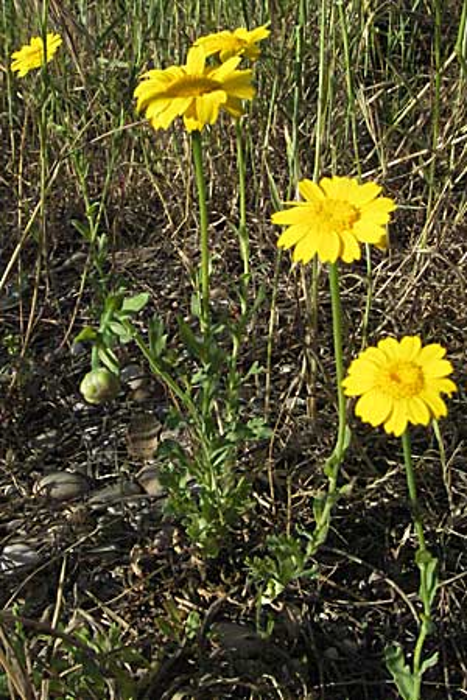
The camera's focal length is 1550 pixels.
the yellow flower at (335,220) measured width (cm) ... 5.3
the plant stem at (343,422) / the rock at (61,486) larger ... plant stem
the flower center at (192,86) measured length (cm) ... 2.5
